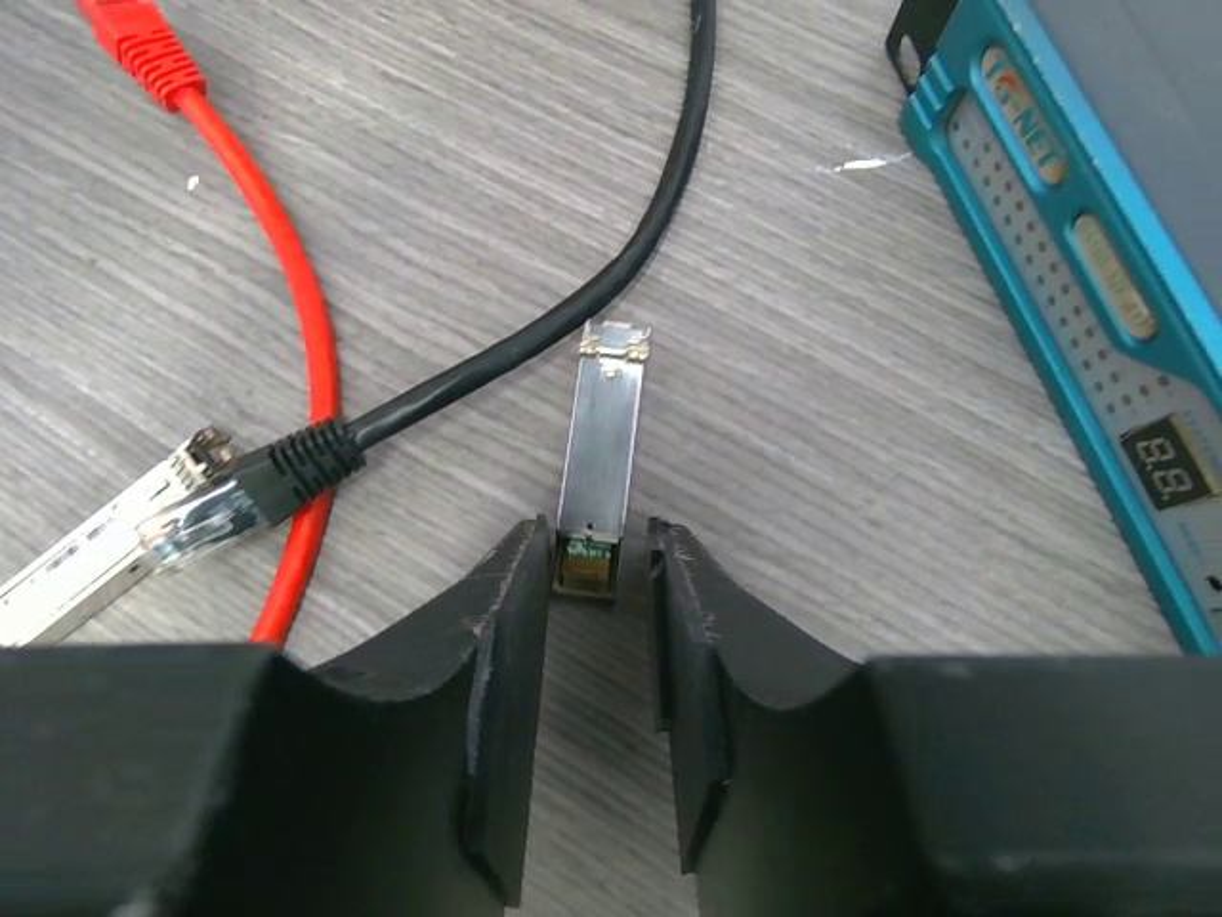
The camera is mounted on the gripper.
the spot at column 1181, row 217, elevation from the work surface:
0.042 m
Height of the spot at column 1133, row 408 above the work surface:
0.018 m
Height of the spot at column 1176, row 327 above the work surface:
0.040 m
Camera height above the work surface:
0.152 m
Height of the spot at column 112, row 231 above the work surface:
0.000 m
